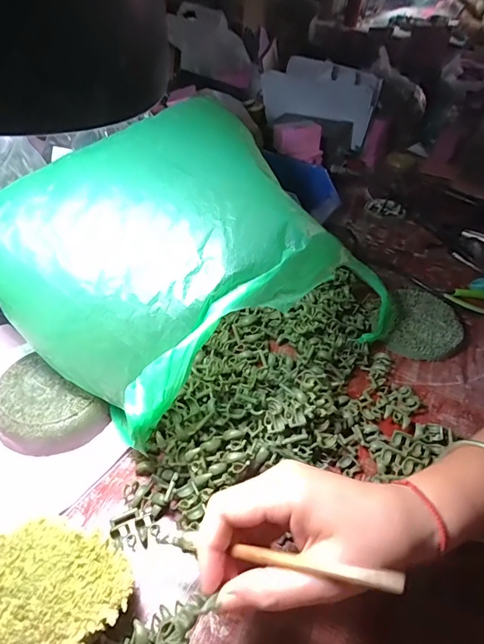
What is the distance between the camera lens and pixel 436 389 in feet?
1.411

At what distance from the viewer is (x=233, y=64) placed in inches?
34.26

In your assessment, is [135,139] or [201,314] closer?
[201,314]

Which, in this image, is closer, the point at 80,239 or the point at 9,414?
the point at 80,239

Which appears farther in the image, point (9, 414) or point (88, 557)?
point (9, 414)

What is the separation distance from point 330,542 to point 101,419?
0.745 ft

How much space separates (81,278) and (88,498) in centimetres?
17.9

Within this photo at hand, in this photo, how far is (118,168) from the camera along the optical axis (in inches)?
12.19

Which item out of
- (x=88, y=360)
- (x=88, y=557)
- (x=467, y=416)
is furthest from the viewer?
(x=467, y=416)

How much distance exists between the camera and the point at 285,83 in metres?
0.822

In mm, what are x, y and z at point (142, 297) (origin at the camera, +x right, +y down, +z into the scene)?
(-69, -17, 280)

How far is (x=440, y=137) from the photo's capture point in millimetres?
908

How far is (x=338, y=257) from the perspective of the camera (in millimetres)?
377

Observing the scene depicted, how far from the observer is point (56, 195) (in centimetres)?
29.2

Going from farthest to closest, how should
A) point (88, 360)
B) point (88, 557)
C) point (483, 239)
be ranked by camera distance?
1. point (483, 239)
2. point (88, 360)
3. point (88, 557)

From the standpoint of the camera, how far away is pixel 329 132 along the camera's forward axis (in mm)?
756

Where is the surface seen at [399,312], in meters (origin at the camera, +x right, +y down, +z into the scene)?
(0.188, -0.011, 0.480)

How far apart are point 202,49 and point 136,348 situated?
0.810 meters

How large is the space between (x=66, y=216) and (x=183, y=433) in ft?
0.620

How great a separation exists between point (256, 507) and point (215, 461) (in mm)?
103

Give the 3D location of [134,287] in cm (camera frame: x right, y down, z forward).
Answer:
(-7.5, -2.4, 28.0)

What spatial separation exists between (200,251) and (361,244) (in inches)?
16.38

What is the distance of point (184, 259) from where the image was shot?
0.280 m
